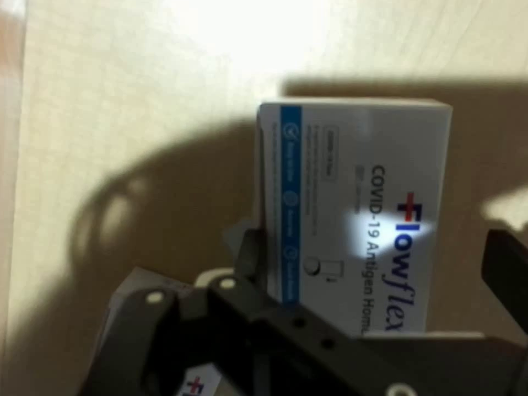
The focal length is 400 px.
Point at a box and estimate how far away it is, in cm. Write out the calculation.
Location: (354, 149)
Opposite edges: (264, 217), (437, 217)
Apparent size = 437 − 264 = 173 px
Real size ≈ 6.5 cm
Distance from the camera = focal length × real size ÷ apparent size = 400 × 6.5 ÷ 173 = 15.0 cm
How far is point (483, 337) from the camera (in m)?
0.097
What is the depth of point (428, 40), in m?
0.184
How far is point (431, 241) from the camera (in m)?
0.153
